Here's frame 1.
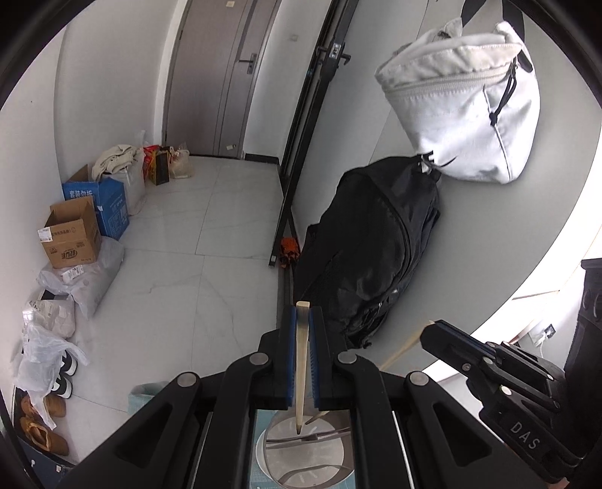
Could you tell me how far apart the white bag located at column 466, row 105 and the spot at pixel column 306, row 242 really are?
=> My estimate is 51.4 centimetres.
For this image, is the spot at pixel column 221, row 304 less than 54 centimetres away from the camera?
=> nope
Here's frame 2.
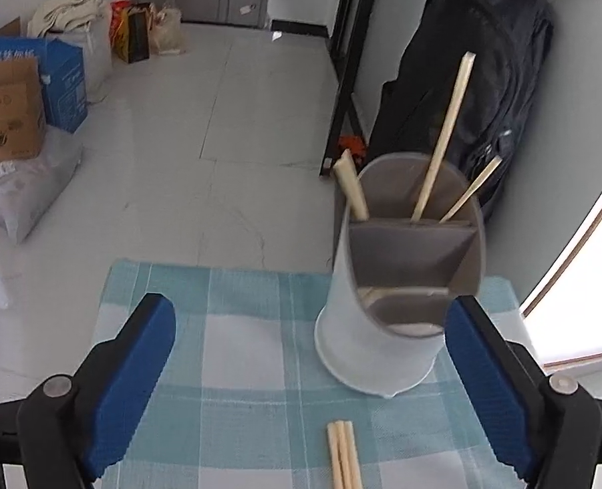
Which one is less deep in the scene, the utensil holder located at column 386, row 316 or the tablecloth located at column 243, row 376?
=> That would be the utensil holder.
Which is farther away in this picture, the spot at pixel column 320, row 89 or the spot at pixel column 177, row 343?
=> The spot at pixel column 320, row 89 sits farther back.
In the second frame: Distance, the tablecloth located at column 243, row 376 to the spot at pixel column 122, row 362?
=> 27.3 centimetres
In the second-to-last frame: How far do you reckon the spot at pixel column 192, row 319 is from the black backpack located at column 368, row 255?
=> 74.2 centimetres
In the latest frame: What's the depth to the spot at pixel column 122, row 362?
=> Close to 8.1 centimetres.
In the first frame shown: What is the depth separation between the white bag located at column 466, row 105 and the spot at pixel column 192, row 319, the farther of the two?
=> About 66.3 centimetres further away.
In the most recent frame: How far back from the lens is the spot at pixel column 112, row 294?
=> Roughly 36.7 centimetres from the viewpoint.
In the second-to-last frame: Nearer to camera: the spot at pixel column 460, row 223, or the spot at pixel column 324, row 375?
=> Closer: the spot at pixel column 324, row 375
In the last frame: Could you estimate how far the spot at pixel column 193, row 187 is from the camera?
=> Roughly 113.4 centimetres from the viewpoint.
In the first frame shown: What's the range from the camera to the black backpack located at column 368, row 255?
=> About 36.2 centimetres from the camera.
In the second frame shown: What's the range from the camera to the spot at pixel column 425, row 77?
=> Close to 54.8 centimetres.
